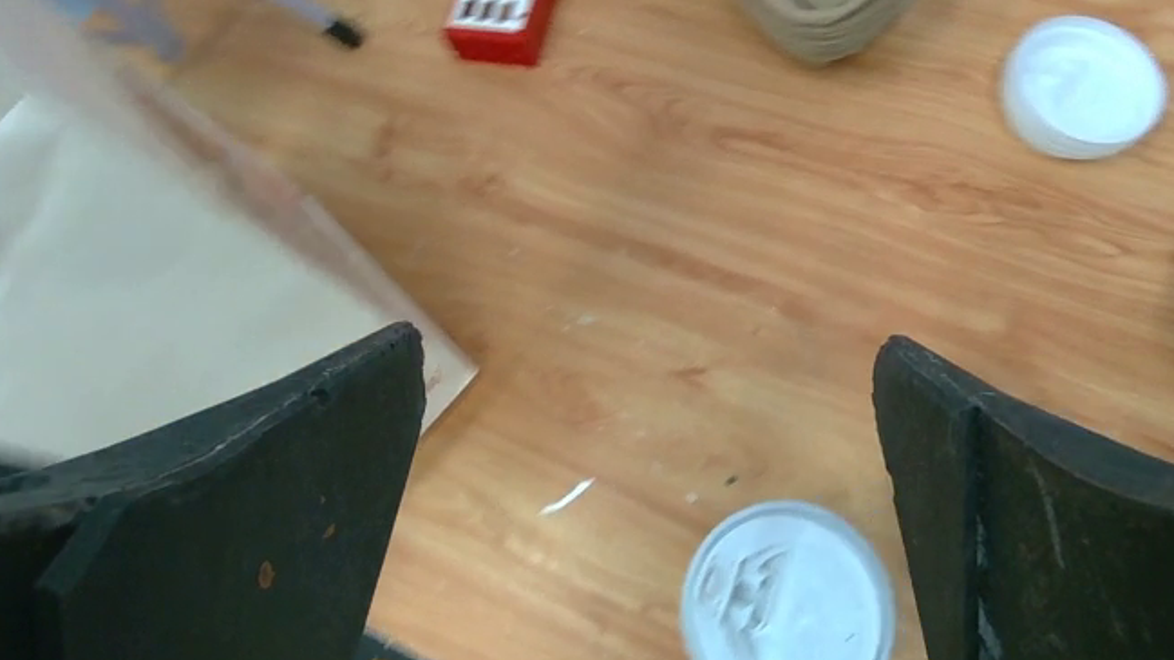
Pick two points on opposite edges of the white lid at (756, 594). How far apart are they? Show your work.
True span ≈ 8.7 cm
Edge pixels: (682, 594), (892, 594)
Apparent span = 892 - 682 = 210 px
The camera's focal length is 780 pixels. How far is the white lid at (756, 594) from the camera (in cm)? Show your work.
Depth = focal length · true span / apparent span = 780 · 8.7 / 210 = 32.3 cm
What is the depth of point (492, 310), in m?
0.501
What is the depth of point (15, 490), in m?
0.073
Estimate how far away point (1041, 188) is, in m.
0.478
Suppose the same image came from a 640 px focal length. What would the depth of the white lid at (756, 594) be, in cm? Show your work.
Depth = focal length · true span / apparent span = 640 · 8.7 / 210 = 26.5 cm
